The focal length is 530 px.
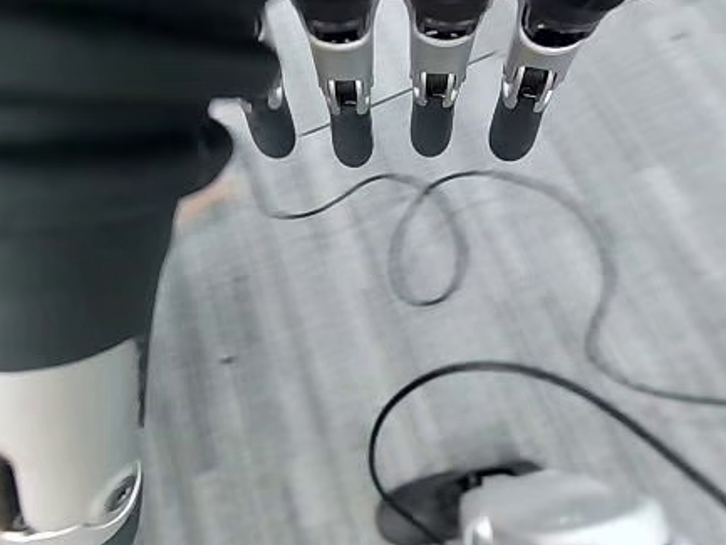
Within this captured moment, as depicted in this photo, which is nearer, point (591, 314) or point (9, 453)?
point (9, 453)

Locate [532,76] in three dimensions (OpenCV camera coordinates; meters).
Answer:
(0.045, -0.053, 0.144)

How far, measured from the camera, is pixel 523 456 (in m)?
0.578

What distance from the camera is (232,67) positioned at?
0.061 metres

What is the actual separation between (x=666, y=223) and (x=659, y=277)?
69 mm

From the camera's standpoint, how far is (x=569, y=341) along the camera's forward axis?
615 mm

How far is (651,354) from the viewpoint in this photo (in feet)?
1.944

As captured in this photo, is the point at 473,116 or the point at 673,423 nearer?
the point at 673,423

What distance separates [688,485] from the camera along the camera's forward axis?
1.765 feet

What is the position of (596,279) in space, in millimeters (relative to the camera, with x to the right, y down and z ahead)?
(273, 8, 634)

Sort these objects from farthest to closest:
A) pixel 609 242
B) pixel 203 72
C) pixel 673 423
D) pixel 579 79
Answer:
pixel 579 79 > pixel 609 242 > pixel 673 423 > pixel 203 72

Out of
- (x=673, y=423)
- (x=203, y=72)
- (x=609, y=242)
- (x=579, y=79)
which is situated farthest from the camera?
(x=579, y=79)

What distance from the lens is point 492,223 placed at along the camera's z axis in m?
0.685

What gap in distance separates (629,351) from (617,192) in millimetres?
200

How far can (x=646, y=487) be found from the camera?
543 millimetres

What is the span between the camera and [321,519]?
1.943 ft

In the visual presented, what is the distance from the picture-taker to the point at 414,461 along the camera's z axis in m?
0.598

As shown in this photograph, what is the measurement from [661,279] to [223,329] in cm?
54.0

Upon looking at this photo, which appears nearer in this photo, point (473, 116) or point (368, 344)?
point (368, 344)

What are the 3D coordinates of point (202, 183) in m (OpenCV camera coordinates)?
(-0.021, -0.011, 0.066)

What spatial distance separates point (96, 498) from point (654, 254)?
67.8cm

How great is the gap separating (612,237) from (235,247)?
49.2 centimetres

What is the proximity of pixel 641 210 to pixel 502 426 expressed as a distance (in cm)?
31.2
